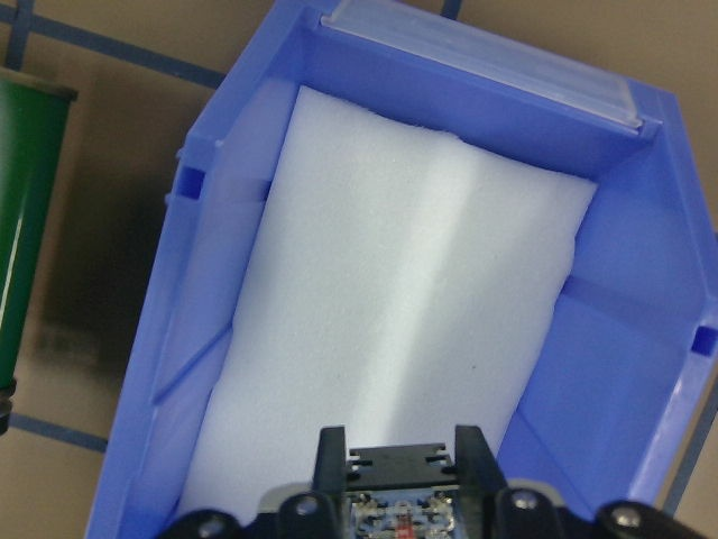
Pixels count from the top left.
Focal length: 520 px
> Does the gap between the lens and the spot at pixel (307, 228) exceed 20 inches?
no
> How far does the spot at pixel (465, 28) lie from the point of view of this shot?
about 10.2 inches
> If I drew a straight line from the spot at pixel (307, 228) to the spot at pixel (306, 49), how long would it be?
about 3.6 inches
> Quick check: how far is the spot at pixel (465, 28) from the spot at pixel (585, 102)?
about 2.7 inches
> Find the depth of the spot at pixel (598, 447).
about 8.9 inches
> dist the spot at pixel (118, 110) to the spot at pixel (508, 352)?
about 10.6 inches
